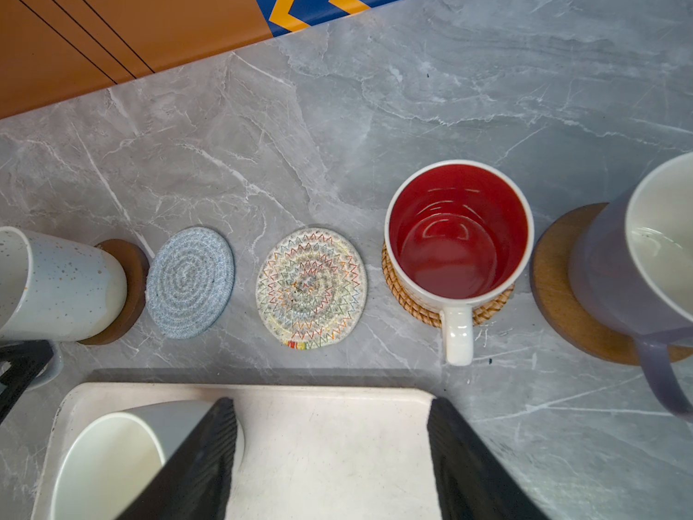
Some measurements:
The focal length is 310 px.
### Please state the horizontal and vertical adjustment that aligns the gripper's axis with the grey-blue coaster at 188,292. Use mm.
left 148 mm, down 103 mm

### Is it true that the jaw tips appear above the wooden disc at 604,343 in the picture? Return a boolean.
false

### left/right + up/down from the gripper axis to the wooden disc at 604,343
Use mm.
right 185 mm, down 70 mm

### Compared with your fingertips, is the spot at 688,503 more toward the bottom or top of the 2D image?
bottom

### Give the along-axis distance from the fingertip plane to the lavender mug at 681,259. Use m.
about 0.114 m

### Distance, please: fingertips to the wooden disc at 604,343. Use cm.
about 21.9 cm

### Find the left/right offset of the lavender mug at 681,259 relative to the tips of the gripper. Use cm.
right 23.1 cm

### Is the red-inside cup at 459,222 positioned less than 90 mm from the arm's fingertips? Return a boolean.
false

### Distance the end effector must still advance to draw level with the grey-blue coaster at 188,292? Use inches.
about 7.9 in

